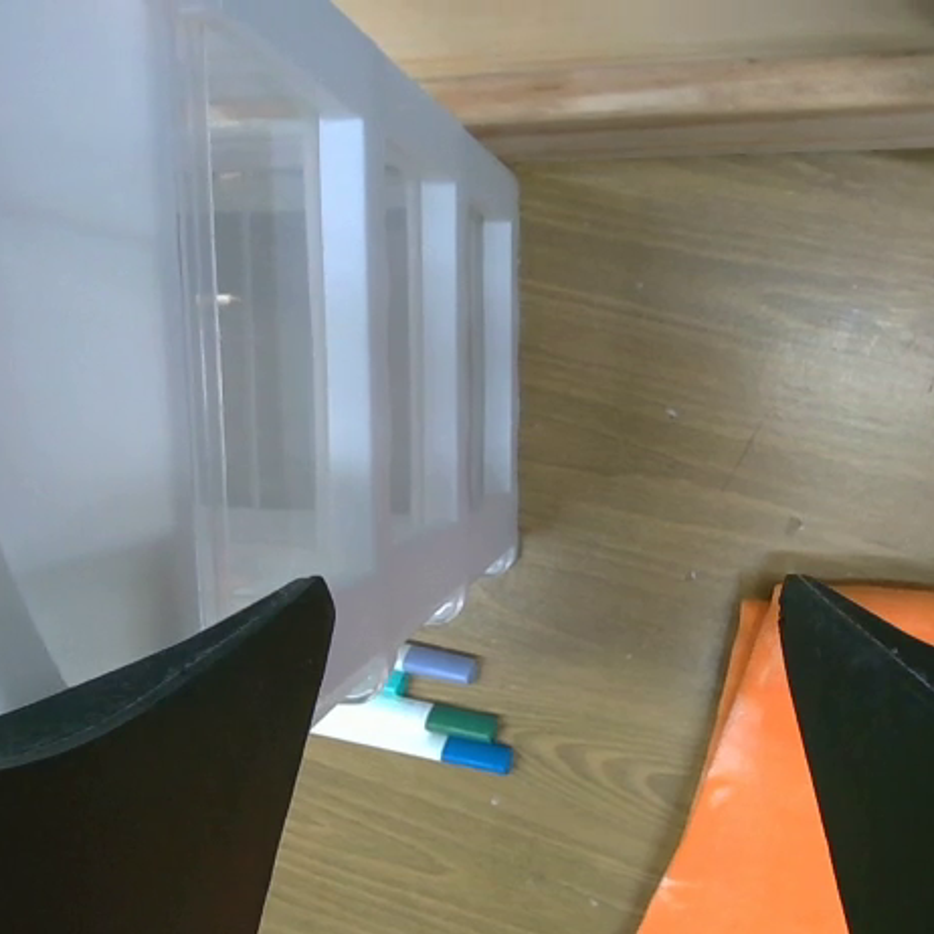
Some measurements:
> how far is the orange cloth at (746,898) off the gripper centerline, left or right?
[1] left by 2.9 in [2] right by 2.9 in
[2] right by 2.9 in
> How far to the left or right of where the gripper is pointing is the marker at (419,658)?
[1] right by 2.6 in [2] left by 2.6 in
[2] left by 2.6 in
> How much farther forward along the tool axis is the marker at (419,658) than the fingertips?
[1] 7.6 in [2] 3.5 in
[2] 3.5 in
